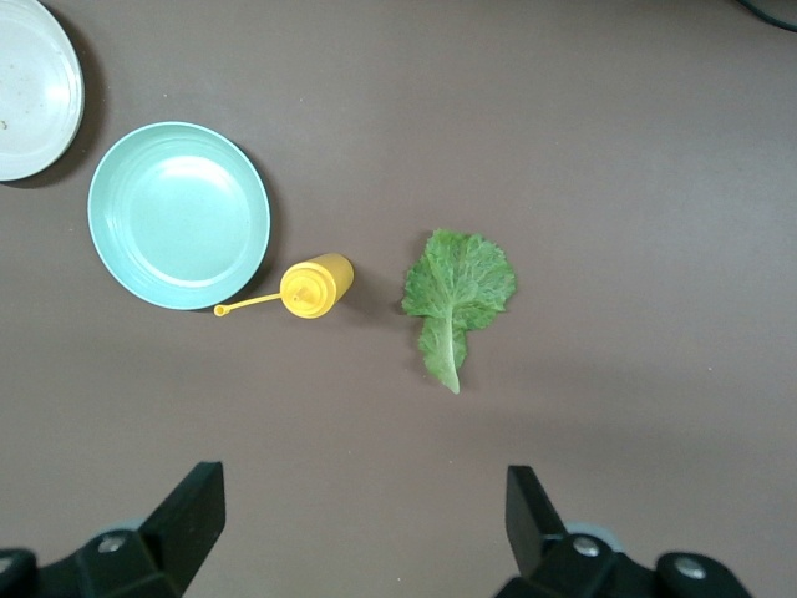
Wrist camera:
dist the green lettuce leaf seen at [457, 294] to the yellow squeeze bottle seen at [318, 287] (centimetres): 18
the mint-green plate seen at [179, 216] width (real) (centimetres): 20
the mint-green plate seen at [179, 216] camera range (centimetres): 53
